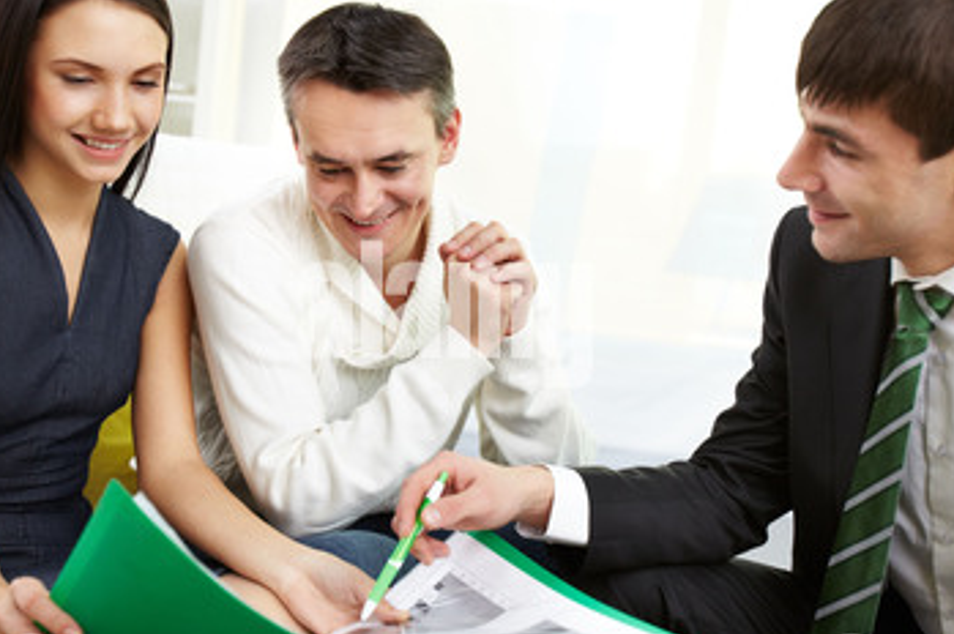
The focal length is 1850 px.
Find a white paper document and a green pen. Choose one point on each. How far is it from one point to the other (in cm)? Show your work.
White paper document: at (496, 624), depth ~ 132.2 cm
Green pen: at (403, 550), depth ~ 134.1 cm
Difference across the image ~ 8.4 cm
Depth difference = 134.1 - 132.2 = 1.9 cm
Total distance = sqrt(difference across the image**2 + depth difference**2) = sqrt(8.4**2 + 1.9**2) = 8.6 cm
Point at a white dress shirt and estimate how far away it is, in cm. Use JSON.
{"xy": [944, 468], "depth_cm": 146.1}
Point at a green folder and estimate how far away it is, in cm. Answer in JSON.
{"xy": [206, 618], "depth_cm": 114.7}
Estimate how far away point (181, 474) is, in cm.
152.4
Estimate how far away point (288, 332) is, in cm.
163.5
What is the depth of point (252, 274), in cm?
162.0
